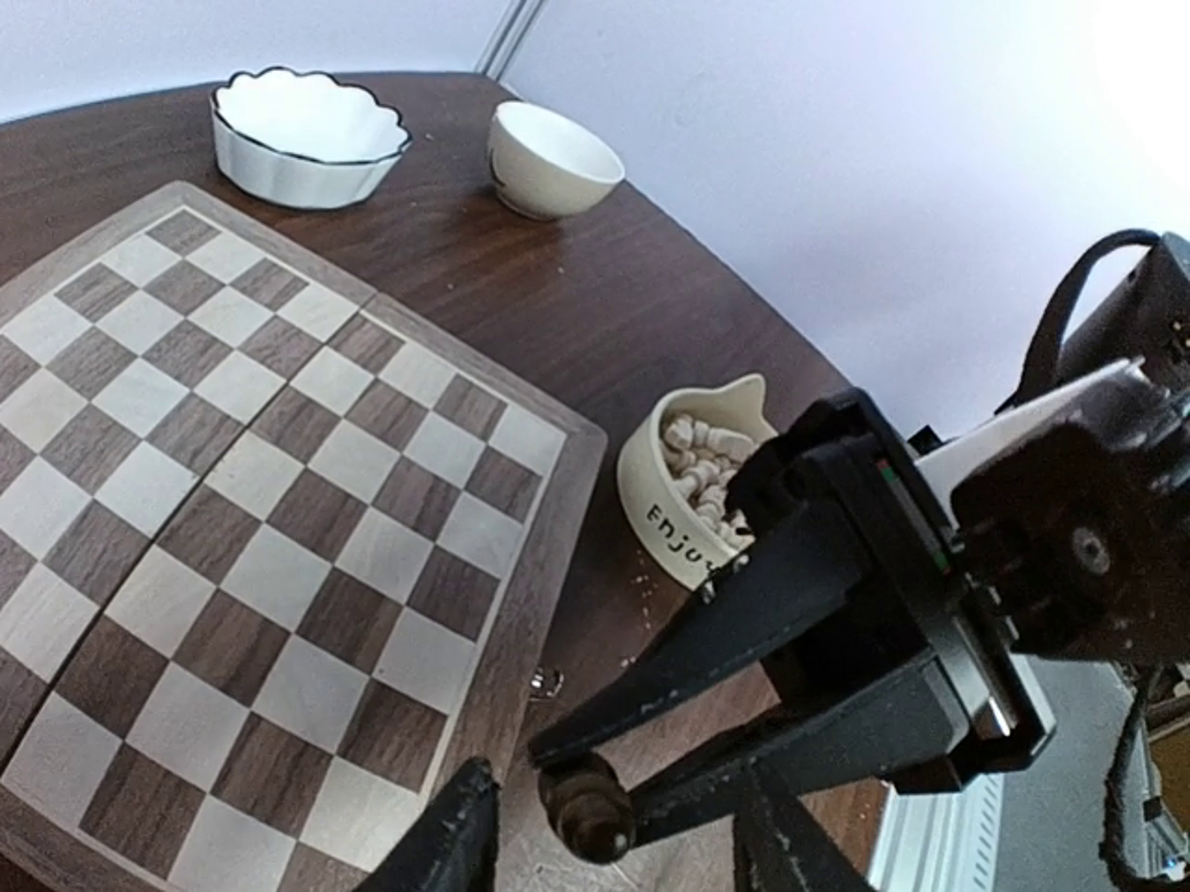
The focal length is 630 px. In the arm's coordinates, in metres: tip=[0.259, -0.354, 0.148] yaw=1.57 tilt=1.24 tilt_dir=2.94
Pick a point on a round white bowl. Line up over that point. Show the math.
Round white bowl: at (662, 519)
Spot straight below the gripper: (614, 790)
Error right in the image ≈ 0.092 m
Error up in the image ≈ 0.174 m
Image right, in the arm's axes = (cos(yaw), sin(yaw)) = (cos(1.57), sin(1.57)) = (0.001, 1.000)
Image up, in the arm's axes = (-sin(yaw), cos(yaw)) = (-1.000, 0.001)
Move = error right * image right + error up * image up = 0.092 * (0.001, 1.000) + 0.174 * (-1.000, 0.001) = (-0.174, 0.092) m
Target = tip + move = (0.259, -0.354) + (-0.174, 0.092) = (0.085, -0.262) m
Length of the move = sqrt((-0.174)^2 + 0.092^2) = 0.197 m
Lined up before moving (within 0.02 m)? 0.197 >= 0.02, so no
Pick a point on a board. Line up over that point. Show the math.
Board: at (290, 515)
Spot straight below the gripper: (614, 790)
Error right in the image ≈ -0.074 m
Error up in the image ≈ 0.103 m
Image right, in the arm's axes = (cos(yaw), sin(yaw)) = (cos(1.57), sin(1.57)) = (0.001, 1.000)
Image up, in the arm's axes = (-sin(yaw), cos(yaw)) = (-1.000, 0.001)
Move = error right * image right + error up * image up = -0.074 * (0.001, 1.000) + 0.103 * (-1.000, 0.001) = (-0.103, -0.074) m
Target = tip + move = (0.259, -0.354) + (-0.103, -0.074) = (0.156, -0.428) m
Length of the move = sqrt((-0.103)^2 + (-0.074)^2) = 0.127 m
Lined up before moving (within 0.02 m)? 0.127 >= 0.02, so no
